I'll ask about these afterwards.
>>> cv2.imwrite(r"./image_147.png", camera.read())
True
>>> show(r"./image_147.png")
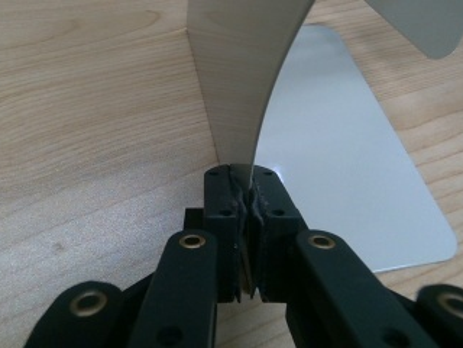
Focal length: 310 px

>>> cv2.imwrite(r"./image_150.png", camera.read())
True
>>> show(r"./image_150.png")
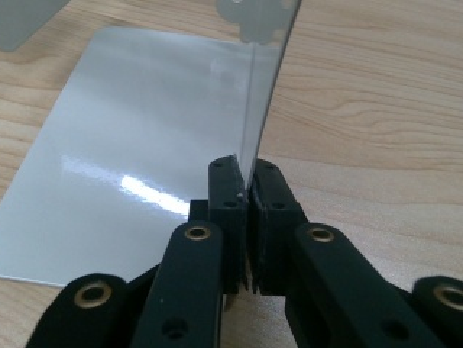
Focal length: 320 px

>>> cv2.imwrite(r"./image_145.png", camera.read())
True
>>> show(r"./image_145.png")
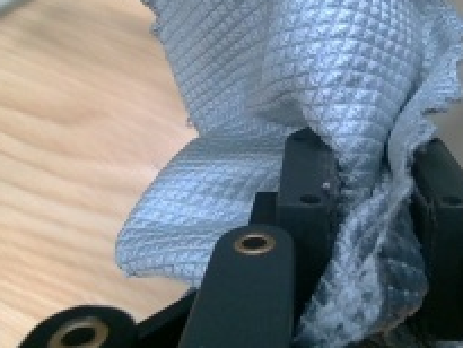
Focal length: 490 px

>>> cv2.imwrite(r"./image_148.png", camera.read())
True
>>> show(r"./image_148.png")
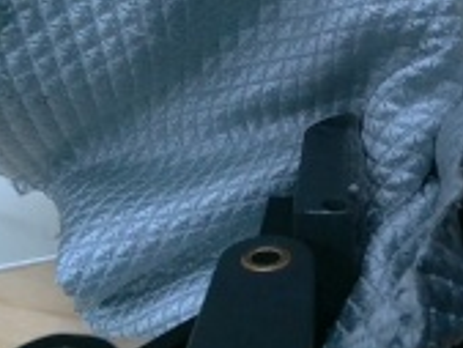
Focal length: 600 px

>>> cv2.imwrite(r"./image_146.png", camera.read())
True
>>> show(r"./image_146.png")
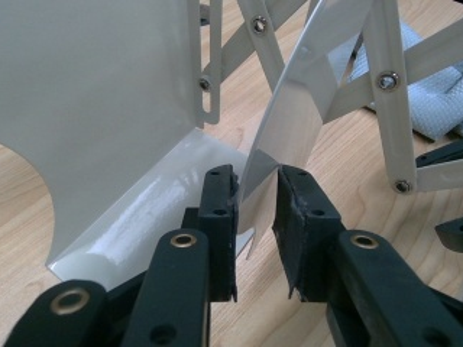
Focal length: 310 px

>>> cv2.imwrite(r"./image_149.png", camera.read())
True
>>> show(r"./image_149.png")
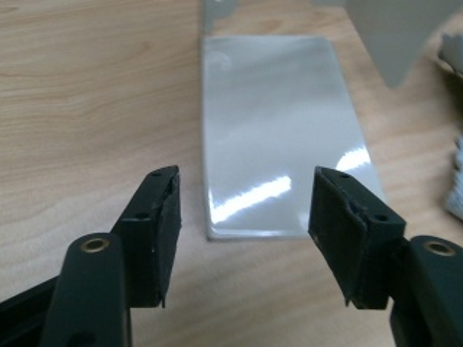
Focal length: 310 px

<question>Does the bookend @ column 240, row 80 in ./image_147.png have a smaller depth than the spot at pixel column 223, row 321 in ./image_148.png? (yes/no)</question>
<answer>No.</answer>
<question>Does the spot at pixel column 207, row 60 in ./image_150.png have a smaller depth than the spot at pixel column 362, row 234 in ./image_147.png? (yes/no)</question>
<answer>No.</answer>
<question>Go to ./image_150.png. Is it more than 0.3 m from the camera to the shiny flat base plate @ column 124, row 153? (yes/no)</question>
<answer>No.</answer>
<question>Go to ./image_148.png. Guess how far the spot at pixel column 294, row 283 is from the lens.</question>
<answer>0.070 m.</answer>
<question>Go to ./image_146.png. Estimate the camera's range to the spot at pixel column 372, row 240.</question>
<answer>0.070 m.</answer>
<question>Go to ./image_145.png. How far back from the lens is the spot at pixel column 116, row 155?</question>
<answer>0.222 m.</answer>
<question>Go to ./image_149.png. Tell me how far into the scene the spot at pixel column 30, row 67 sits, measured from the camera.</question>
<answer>0.172 m.</answer>
